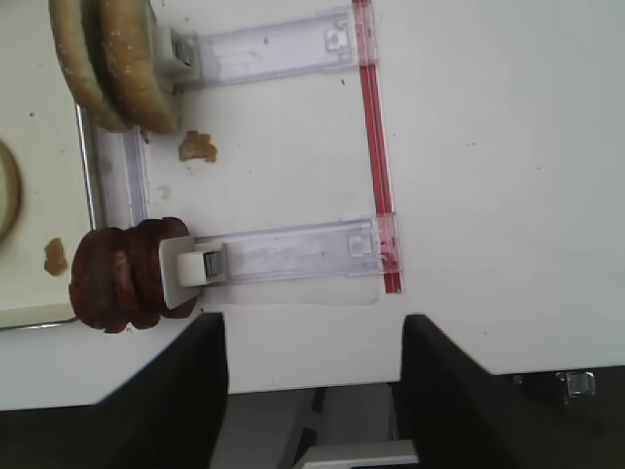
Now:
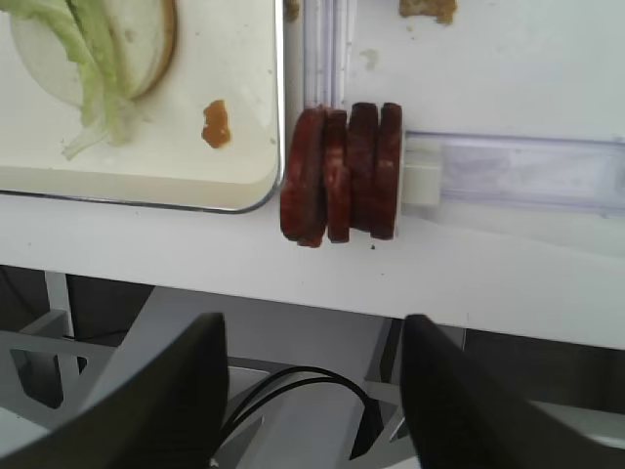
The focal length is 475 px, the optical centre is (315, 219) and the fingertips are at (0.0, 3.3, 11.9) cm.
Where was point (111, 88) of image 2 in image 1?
out of view
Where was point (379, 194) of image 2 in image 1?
[154, 280]
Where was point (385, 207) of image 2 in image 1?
[159, 289]
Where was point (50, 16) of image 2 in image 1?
out of view
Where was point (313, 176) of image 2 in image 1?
[103, 273]
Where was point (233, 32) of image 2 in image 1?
[62, 187]
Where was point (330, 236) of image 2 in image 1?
[134, 323]
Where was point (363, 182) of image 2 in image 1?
[143, 273]
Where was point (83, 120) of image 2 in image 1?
out of view
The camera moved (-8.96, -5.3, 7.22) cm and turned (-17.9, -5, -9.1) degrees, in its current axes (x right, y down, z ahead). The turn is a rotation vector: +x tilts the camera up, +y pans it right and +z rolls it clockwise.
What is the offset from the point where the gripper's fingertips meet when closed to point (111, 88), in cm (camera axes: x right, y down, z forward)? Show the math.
Match in image 1: out of view, so can't triangulate
Estimated depth ≈ 23.6 cm
Right of the camera = (x - centre x) · depth / focal length = (111 - 315) · 23.6 / 475 = -10.1 cm
Down from the camera = (y - centre y) · depth / focal length = (88 - 219) · 23.6 / 475 = -6.5 cm
Offset = (right, down, depth) - fingertips = (-10.1, -6.5, 23.6) - (0.0, 3.3, 11.9) = (-10.1, -9.8, 11.7) cm
Between the fingers? no
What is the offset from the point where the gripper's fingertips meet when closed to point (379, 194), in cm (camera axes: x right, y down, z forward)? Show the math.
Match in image 1: (154, 280)
Lens distortion: small
Corrected for the turn = (154, 280) rotated by (17.9, 5, 9.1) degrees = (201, 108)
Shift in x = 201 - 379 = -178 px
Pixels from centre = 201 - 315 = -114 px
Depth = (focal length · move right - pixels from centre · move ahead) / shift = (475 · (-8.96) - (-114) · 7.22) / (-178) = (-4256 - (-823.08)) / (-178) = -3432.92 / (-178) = 19.3 cm
Right of the camera = (x - centre x) · depth / focal length = (379 - 315) · 19.3 / 475 = 2.6 cm
Down from the camera = (y - centre y) · depth / focal length = (194 - 219) · 19.3 / 475 = -1.0 cm
Offset = (right, down, depth) - fingertips = (2.6, -1.0, 19.3) - (0.0, 3.3, 11.9) = (2.6, -4.3, 7.4) cm
Between the fingers? no
